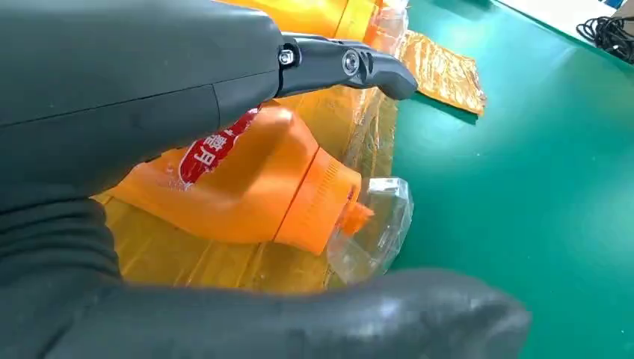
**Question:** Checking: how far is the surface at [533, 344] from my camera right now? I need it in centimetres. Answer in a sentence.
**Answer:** From the viewpoint of this photo, the surface at [533, 344] is 16.4 cm away.

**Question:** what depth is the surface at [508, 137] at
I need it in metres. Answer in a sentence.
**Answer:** Relative to the camera, the surface at [508, 137] sits at a depth of 0.250 m.

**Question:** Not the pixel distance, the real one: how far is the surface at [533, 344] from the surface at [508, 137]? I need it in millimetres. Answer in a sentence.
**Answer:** The distance of the surface at [533, 344] from the surface at [508, 137] is about 151 mm.

